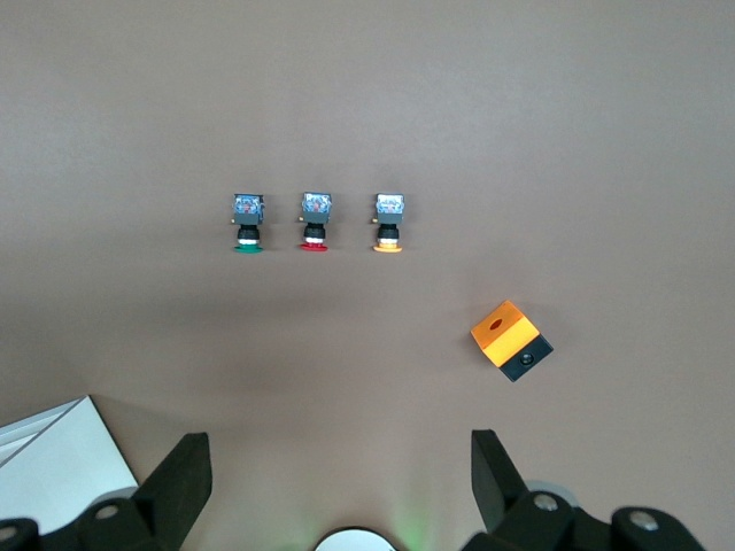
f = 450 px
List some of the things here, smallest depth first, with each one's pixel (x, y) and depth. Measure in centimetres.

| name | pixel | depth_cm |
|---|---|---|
| orange and black block | [507, 336] | 57.7 |
| orange and black block | [389, 207] | 58.2 |
| white box | [55, 463] | 58.3 |

